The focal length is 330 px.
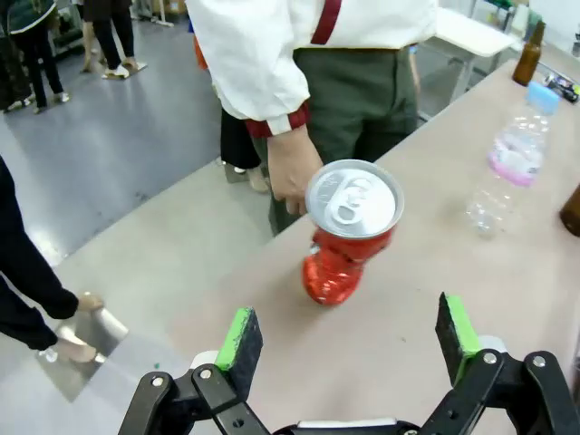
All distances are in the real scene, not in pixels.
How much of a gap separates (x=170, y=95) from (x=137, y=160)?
680 millimetres

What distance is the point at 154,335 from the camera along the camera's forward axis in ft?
3.273

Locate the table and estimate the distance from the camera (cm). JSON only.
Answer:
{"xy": [272, 313], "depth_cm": 25.6}

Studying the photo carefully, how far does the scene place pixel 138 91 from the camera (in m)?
2.003

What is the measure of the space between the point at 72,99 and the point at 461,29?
2.531 m

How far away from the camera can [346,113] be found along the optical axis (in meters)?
0.567

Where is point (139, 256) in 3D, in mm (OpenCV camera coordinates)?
(-587, 131, 1182)

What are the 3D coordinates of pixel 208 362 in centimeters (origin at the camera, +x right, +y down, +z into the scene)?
(-2.8, 4.8, 10.3)

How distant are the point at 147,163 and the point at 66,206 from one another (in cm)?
46.1

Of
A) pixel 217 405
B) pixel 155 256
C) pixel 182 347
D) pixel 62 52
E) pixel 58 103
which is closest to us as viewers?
pixel 217 405

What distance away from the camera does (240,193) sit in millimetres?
1405

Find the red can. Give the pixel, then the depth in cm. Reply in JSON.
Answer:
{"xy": [349, 227], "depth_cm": 16.8}

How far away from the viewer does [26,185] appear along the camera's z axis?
139.9 centimetres

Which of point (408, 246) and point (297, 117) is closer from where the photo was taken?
point (408, 246)

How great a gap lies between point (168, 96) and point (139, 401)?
2203 mm

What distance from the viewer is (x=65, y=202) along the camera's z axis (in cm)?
132.8

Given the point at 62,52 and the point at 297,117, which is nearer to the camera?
the point at 297,117

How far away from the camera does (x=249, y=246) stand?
4.047 ft

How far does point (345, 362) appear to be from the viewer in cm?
23.2
